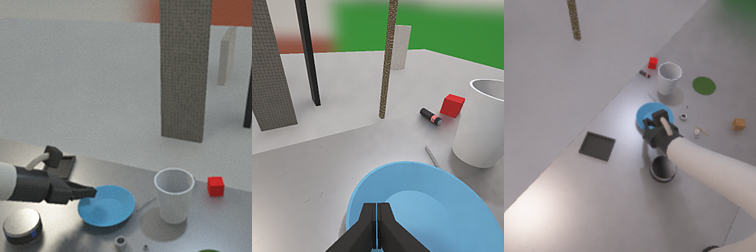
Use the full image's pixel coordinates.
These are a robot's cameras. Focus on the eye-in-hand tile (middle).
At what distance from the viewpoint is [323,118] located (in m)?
1.611

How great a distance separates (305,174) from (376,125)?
152 millimetres

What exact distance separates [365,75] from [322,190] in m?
2.835

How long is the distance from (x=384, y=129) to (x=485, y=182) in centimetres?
17.0

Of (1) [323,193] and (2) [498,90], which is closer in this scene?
(1) [323,193]

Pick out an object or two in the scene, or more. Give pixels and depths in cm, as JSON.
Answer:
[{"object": "cup", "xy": [497, 119], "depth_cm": 18.8}, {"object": "battery", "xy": [431, 116], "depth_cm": 33.1}, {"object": "block", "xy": [452, 105], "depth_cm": 34.9}, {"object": "plate", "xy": [435, 224], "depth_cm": 15.8}]

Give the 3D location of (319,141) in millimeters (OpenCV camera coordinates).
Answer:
(-94, 25, 256)

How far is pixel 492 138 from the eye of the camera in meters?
0.203

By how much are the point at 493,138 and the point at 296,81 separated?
262.3 centimetres

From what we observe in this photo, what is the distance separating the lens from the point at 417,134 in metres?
0.293

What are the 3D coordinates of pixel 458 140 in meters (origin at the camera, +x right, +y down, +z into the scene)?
(0.119, 0.022, 0.246)

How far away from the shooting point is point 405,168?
0.200 metres

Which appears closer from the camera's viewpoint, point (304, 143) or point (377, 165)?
point (377, 165)

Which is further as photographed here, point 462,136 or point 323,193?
point 462,136

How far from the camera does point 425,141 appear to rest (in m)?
0.278

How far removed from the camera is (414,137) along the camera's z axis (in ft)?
0.939

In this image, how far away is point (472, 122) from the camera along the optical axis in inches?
8.36

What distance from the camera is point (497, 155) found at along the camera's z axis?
0.719 feet
